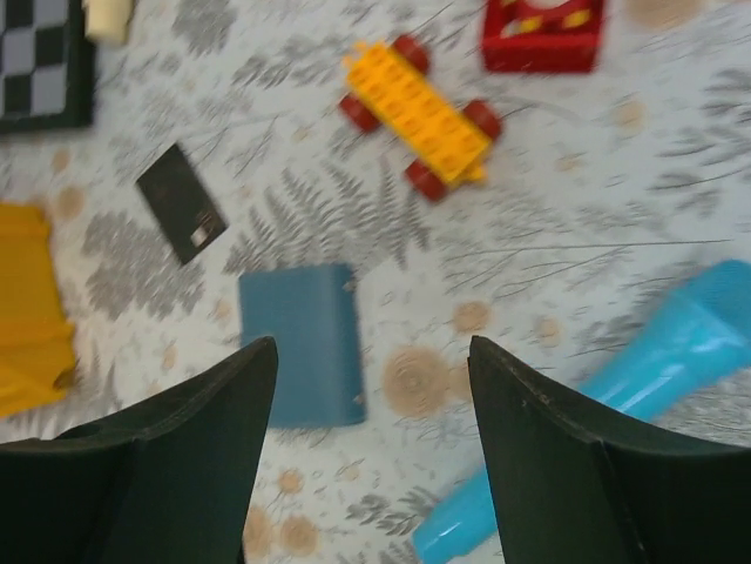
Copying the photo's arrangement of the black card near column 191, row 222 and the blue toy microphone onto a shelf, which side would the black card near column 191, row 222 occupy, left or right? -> left
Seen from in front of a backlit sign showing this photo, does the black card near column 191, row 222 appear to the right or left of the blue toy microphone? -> left
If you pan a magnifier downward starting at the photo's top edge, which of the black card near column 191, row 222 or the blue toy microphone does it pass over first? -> the black card
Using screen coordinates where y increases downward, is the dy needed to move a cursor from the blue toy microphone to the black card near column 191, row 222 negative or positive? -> negative
